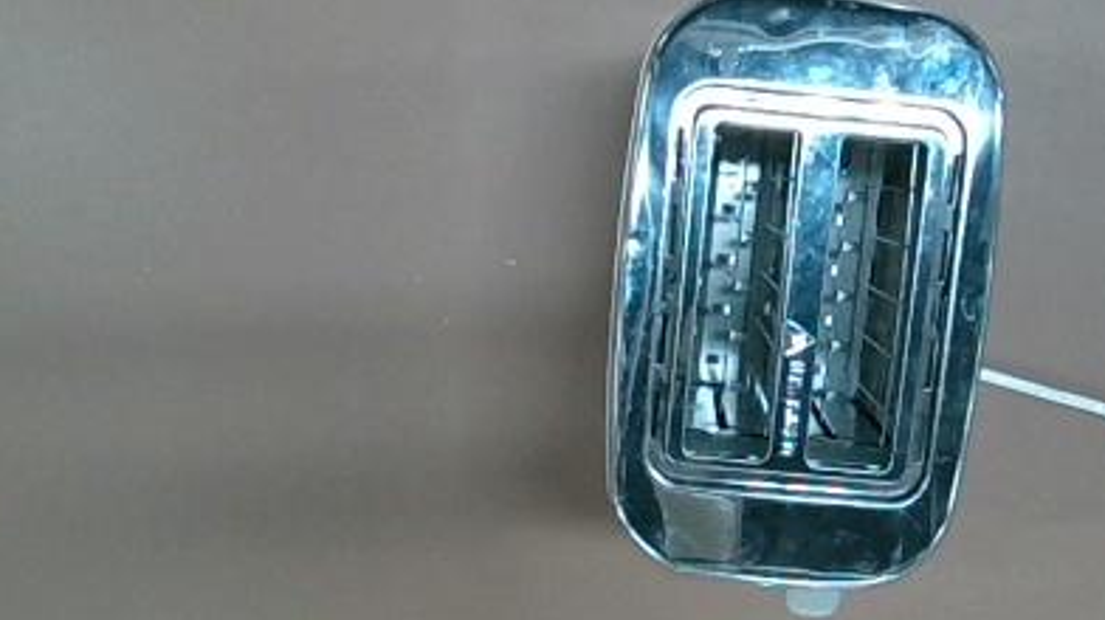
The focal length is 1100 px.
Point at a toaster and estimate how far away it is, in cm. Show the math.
Position in the image: (807, 325)
Endpoints: (614, 270), (988, 306)
Size in pixels = sqrt((988 - 614)^2 + (306 - 270)^2) = 376 px
Real size: about 15.6 cm
Distance = focal length * real size / size in pixels = 1100 * 15.6 / 376 = 45.6 cm
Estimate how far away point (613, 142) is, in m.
0.614
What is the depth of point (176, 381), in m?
0.626
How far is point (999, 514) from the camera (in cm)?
64.4
